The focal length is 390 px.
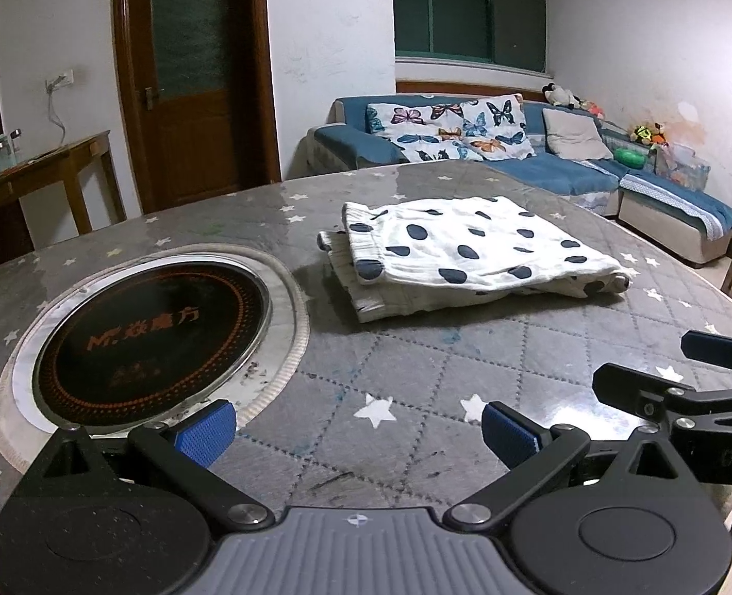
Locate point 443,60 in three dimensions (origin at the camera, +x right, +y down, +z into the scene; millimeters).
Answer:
(631, -1918, 2614)

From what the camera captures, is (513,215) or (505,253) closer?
(505,253)

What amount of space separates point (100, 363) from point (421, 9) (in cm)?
340.9

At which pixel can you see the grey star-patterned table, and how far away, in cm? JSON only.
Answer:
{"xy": [409, 361], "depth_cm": 24.8}

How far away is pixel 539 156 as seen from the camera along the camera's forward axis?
235.4 cm

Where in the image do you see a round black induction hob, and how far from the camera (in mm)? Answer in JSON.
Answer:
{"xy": [151, 341], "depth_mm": 279}

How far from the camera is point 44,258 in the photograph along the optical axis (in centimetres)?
44.2

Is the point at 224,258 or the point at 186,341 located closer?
the point at 186,341

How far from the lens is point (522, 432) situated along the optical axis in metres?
0.102

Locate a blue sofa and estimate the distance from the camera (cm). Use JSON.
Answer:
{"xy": [542, 156], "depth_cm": 235.0}

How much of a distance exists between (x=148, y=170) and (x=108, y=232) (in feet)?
5.700

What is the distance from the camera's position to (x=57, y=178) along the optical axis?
105.4 cm

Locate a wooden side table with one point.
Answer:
(37, 170)

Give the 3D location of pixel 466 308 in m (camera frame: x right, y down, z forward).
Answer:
(0.079, 0.008, 0.296)

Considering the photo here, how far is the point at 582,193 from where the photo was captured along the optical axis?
6.536ft

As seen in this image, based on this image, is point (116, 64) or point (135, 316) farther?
point (116, 64)

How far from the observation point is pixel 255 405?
0.220 meters

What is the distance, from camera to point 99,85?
4.812ft

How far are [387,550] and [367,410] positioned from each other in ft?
0.540

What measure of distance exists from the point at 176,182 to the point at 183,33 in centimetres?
98.0

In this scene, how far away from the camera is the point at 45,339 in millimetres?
280
